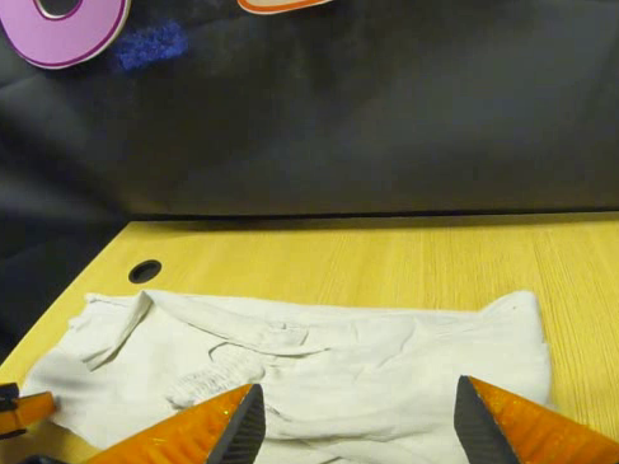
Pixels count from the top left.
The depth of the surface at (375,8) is thirty-eight centimetres.
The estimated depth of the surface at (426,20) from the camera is thirty-eight centimetres.
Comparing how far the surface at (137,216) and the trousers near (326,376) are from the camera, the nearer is the trousers near (326,376).
